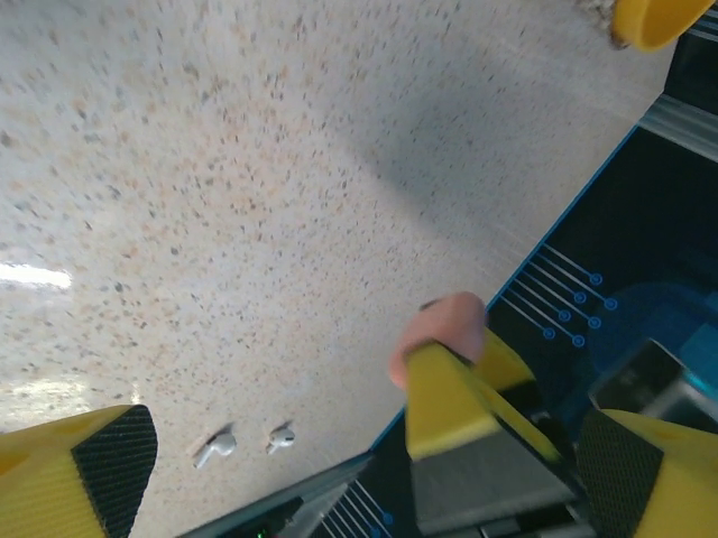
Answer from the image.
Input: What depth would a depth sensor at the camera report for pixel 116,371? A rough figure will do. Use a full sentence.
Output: The distance between the lens and pixel 116,371 is 21 cm.
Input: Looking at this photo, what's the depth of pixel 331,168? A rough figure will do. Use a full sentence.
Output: The distance between the lens and pixel 331,168 is 23 cm.
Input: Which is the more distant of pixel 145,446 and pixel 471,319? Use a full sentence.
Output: As for pixel 145,446 and pixel 471,319, the farther away is pixel 471,319.
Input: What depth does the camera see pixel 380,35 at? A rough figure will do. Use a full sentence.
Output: Measured from the camera, pixel 380,35 is 19 cm away.
